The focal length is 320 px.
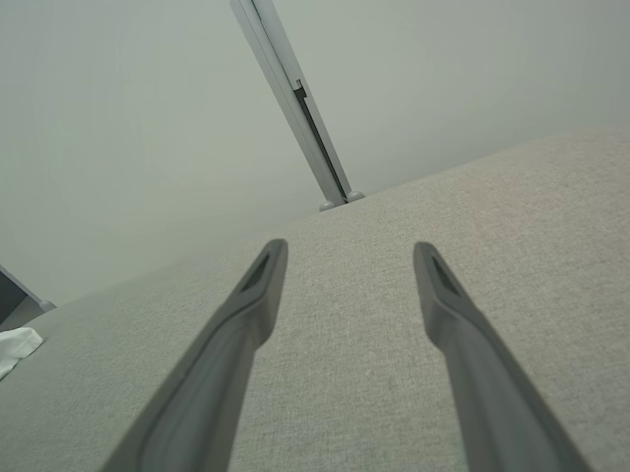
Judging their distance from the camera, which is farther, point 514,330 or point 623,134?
point 623,134

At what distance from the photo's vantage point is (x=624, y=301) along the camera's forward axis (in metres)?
0.166

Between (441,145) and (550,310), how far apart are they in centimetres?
53.4

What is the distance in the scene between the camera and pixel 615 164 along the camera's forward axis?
262mm

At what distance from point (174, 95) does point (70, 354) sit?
1.622 ft

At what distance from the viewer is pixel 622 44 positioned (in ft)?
1.582

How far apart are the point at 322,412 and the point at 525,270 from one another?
6.64 inches

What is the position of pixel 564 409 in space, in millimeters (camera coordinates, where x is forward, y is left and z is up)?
(142, -123, -86)

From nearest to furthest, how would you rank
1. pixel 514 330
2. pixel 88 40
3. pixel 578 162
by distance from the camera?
1. pixel 514 330
2. pixel 578 162
3. pixel 88 40

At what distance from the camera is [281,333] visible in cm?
26.8

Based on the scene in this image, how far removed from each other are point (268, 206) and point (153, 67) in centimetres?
34.8

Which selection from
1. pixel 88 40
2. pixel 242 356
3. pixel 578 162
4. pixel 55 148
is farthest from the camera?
pixel 55 148

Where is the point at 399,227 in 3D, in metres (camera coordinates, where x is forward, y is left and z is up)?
(0.324, -0.087, 0.010)

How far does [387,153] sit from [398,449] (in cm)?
59.8

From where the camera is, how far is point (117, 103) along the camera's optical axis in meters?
0.687

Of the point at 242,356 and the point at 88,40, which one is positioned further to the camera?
the point at 88,40

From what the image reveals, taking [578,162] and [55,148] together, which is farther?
[55,148]

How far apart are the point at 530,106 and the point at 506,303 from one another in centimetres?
55.9

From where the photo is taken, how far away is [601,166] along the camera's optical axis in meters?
0.269

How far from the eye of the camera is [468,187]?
33.6cm

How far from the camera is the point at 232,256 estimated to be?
0.443 meters

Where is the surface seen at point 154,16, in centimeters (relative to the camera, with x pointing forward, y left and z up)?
(59.3, 28.7, 39.4)

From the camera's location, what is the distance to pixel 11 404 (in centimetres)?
37.5
